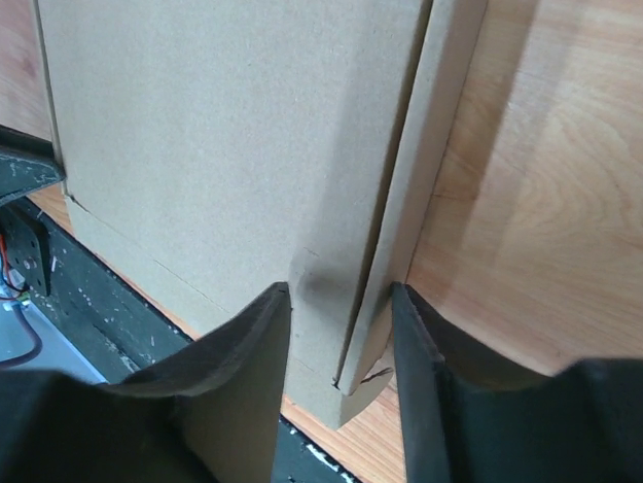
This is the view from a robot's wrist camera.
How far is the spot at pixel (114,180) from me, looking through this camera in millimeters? 214 millimetres
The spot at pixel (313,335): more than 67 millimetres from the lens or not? yes
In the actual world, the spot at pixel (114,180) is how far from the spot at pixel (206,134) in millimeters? 75 millimetres
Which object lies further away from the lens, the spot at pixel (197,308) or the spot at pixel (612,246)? the spot at pixel (197,308)
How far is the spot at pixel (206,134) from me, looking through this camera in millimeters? 165 millimetres
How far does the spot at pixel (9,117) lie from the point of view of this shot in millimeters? 344 millimetres
